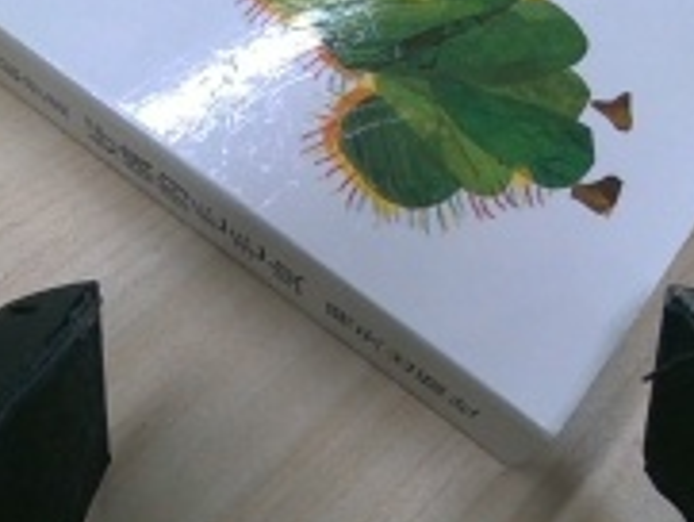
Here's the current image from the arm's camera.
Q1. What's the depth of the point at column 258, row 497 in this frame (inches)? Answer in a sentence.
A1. Relative to the camera, the point at column 258, row 497 sits at a depth of 4.1 in.

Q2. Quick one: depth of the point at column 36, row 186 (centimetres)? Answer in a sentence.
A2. The range from the camera to the point at column 36, row 186 is 12.0 cm.

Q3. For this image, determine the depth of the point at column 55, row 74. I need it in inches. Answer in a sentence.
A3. Relative to the camera, the point at column 55, row 74 sits at a depth of 4.4 in.

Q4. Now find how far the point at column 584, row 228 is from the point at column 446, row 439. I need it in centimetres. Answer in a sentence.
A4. A straight line from the point at column 446, row 439 to the point at column 584, row 228 would be 3.3 cm long.

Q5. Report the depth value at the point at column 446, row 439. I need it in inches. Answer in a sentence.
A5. Measured from the camera, the point at column 446, row 439 is 4.3 in away.

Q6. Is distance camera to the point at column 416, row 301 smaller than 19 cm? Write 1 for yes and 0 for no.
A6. 1

